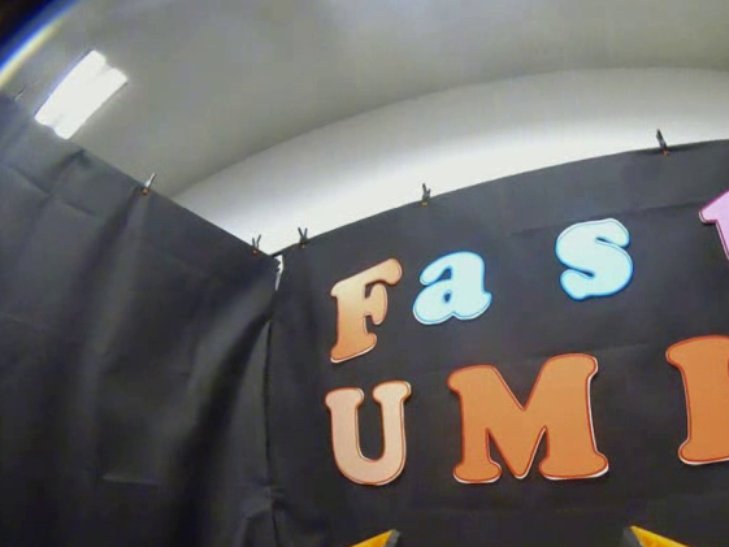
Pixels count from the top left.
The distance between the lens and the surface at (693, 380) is 64 cm.
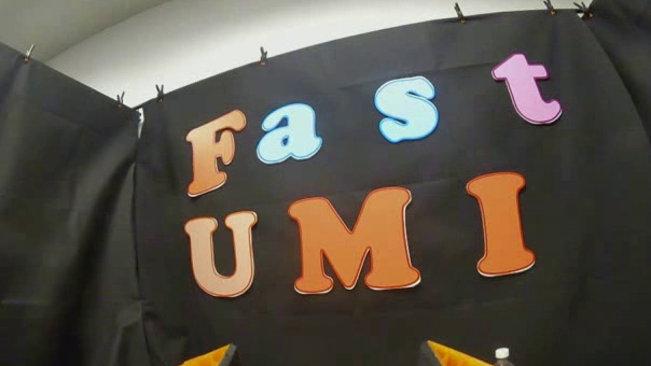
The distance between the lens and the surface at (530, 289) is 77 cm.
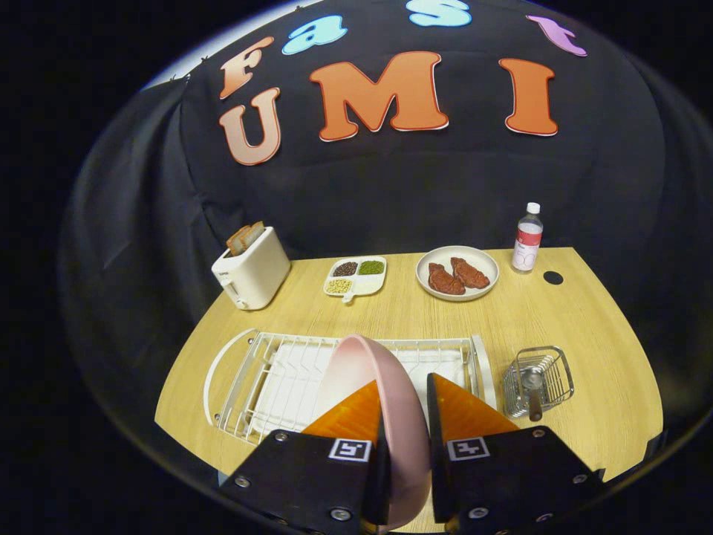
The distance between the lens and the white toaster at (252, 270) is 54 cm.
